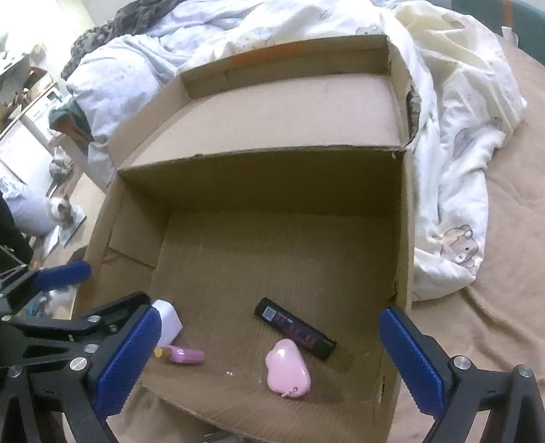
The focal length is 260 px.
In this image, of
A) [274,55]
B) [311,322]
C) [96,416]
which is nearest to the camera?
[96,416]

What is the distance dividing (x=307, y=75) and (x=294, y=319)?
272 millimetres

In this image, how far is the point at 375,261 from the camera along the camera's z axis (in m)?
0.222

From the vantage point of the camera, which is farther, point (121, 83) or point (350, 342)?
point (121, 83)

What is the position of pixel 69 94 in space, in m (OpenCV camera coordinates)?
(-0.464, -0.300, 0.415)

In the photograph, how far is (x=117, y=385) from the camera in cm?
6.1

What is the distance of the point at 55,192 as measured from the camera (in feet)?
6.087

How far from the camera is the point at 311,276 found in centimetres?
23.9

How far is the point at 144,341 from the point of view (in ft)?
0.285

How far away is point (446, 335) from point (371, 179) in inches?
6.22

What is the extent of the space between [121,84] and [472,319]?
2.224ft

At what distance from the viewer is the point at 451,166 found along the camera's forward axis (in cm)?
24.6

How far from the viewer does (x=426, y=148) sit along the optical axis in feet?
0.781

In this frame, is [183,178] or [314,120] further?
[183,178]

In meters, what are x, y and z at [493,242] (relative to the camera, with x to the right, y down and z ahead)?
(0.235, 0.019, 0.204)

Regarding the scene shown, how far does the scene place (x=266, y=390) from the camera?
19.8cm

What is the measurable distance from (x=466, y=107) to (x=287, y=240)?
0.940ft

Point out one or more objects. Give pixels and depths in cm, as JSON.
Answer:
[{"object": "label", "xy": [295, 329], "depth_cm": 21.1}, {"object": "rumpled duvet", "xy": [423, 79], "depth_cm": 24.9}, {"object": "white charger block", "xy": [169, 319], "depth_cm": 23.7}, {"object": "open cardboard box", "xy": [266, 177], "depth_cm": 21.2}, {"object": "pink cloud-shaped case", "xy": [288, 369], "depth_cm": 18.9}]
